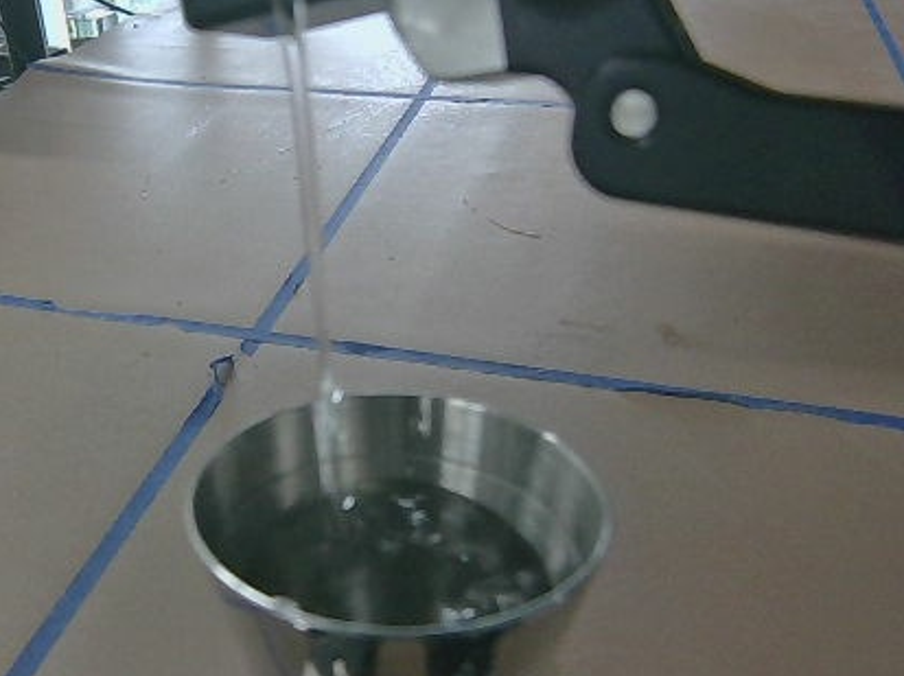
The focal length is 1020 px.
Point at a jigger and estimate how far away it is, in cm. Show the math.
Location: (401, 637)
Opposite edges: (224, 599), (576, 599)
Size in the image = 576 - 224 = 352 px
Actual size ≈ 5.9 cm
Depth = focal length × actual size / size in the image = 1020 × 5.9 / 352 = 17.1 cm
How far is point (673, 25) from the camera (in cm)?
13.2
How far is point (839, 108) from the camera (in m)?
0.122
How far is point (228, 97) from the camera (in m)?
0.925
